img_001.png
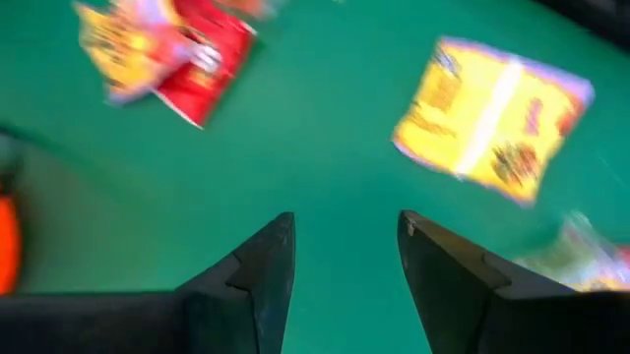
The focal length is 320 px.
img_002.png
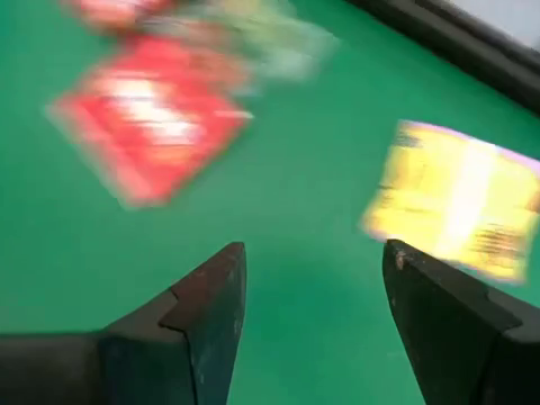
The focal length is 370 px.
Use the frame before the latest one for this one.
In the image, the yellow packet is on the right.
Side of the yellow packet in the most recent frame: right.
